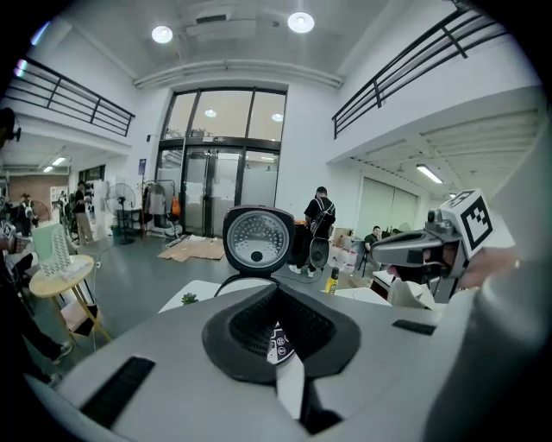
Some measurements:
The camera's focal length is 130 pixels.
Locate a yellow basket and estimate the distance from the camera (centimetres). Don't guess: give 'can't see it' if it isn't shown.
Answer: can't see it
In this picture, how far from the camera is the spot at pixel column 158, row 232?
Answer: 281 centimeters
